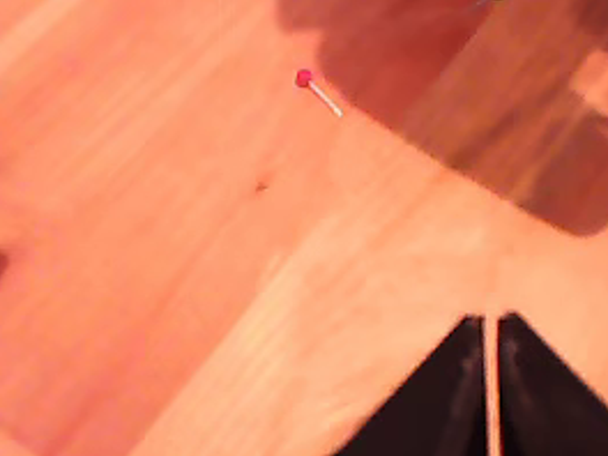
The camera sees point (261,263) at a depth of 25.4 cm.
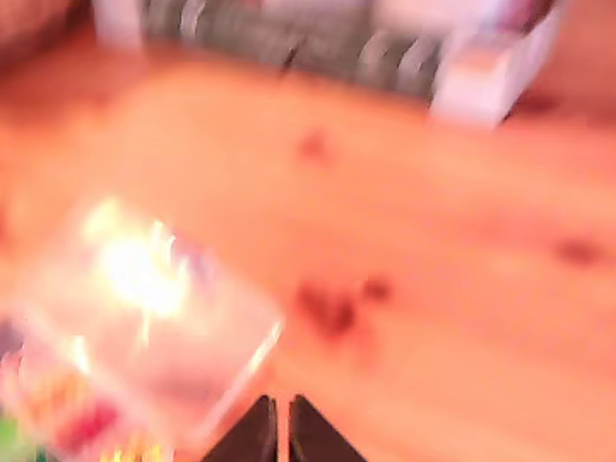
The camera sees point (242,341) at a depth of 37.4 cm.
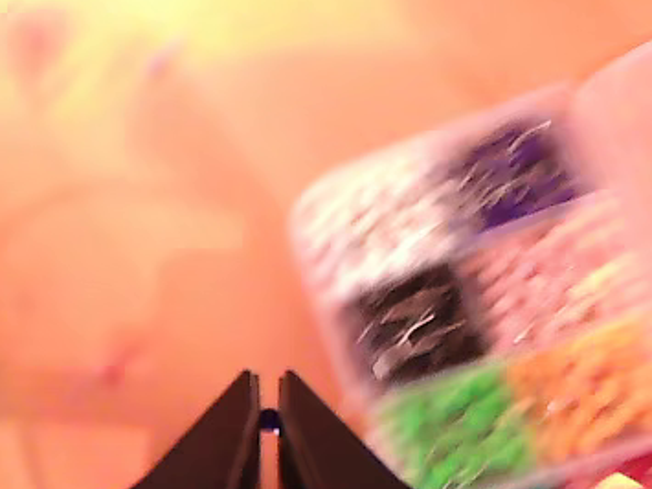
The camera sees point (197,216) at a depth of 21.1 cm.
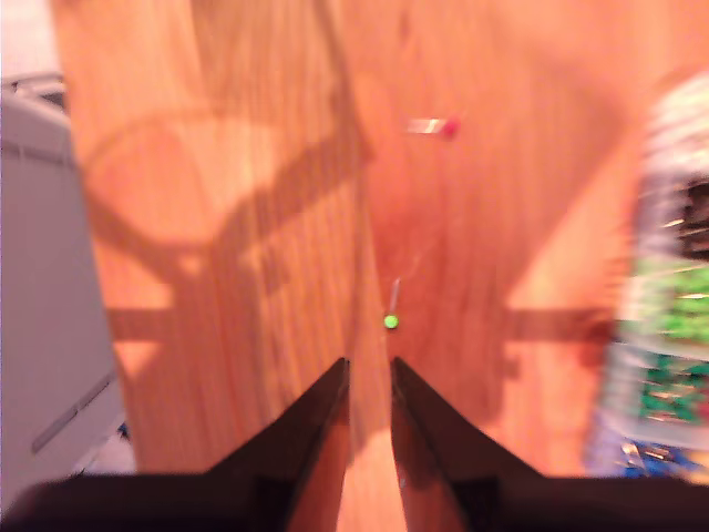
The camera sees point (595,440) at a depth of 15.6 cm.
